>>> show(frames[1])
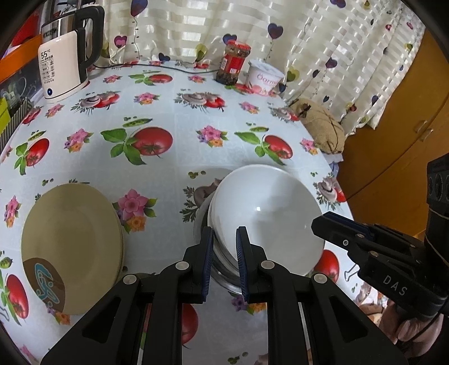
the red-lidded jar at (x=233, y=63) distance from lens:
37 cm
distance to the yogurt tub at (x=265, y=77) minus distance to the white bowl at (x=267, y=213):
23 cm
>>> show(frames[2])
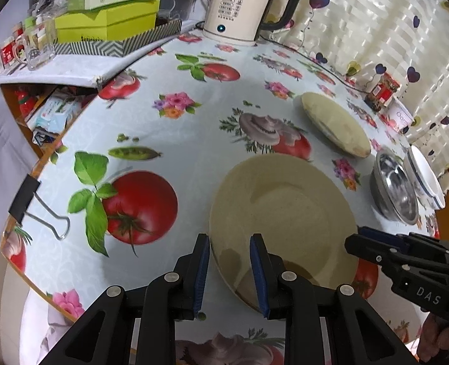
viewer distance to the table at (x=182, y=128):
20 cm
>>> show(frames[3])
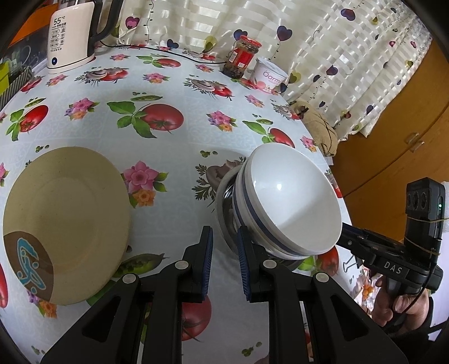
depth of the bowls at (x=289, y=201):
16 cm
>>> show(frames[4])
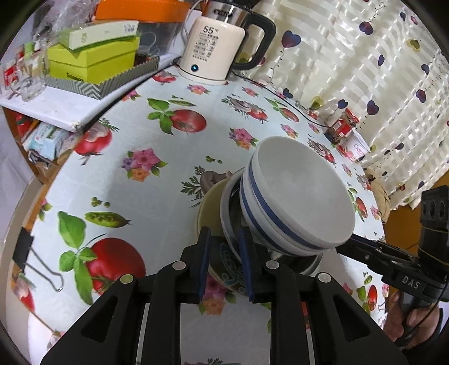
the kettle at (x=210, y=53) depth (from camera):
32 cm
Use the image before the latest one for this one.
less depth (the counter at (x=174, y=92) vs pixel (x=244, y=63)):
the counter at (x=174, y=92)
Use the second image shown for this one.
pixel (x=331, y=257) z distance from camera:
15 cm
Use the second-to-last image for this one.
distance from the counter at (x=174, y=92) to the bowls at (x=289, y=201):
27 cm
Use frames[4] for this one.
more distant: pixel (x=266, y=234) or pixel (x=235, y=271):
pixel (x=235, y=271)
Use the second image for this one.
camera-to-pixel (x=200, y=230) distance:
15 cm
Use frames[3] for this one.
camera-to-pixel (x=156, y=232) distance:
16 cm
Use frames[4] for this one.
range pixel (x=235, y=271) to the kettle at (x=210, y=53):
43 cm
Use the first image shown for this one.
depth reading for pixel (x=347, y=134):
74 cm
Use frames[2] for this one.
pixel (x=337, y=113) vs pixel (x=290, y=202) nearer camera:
pixel (x=290, y=202)
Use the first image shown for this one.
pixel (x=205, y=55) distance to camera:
44 cm
